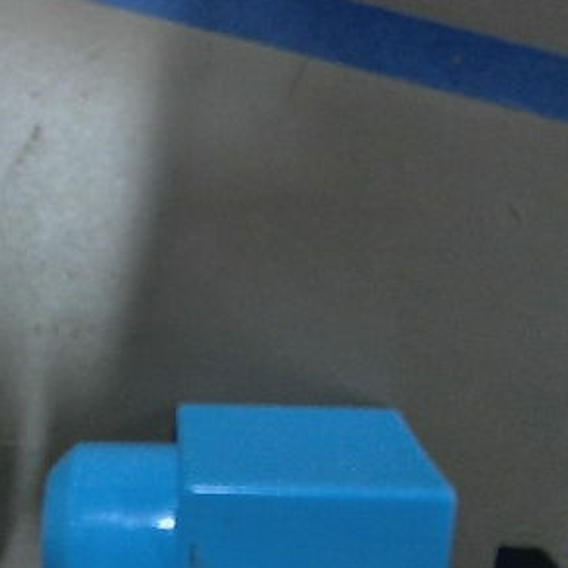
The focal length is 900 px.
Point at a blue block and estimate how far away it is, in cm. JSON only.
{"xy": [284, 537], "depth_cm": 12.5}
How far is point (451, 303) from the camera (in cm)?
15.1
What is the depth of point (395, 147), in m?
0.145
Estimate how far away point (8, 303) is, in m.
0.149
